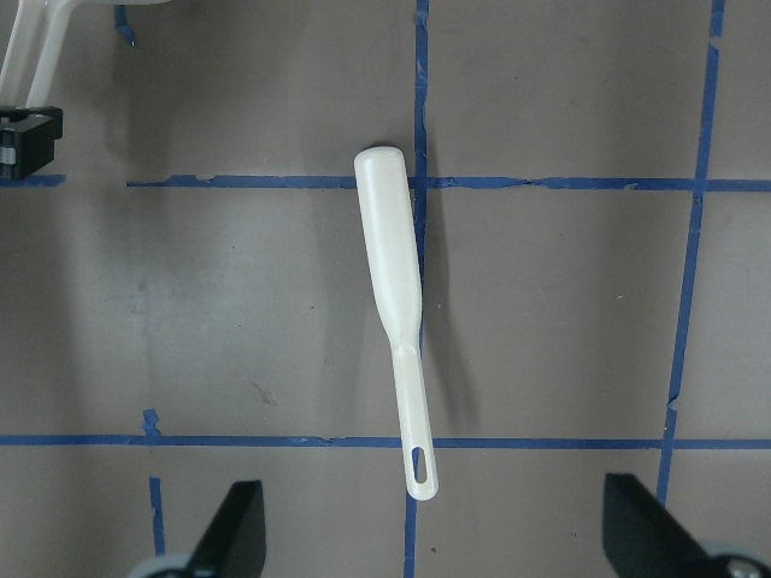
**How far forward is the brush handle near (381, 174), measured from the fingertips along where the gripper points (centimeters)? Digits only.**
28.9

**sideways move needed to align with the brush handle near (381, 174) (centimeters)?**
left: 1.8

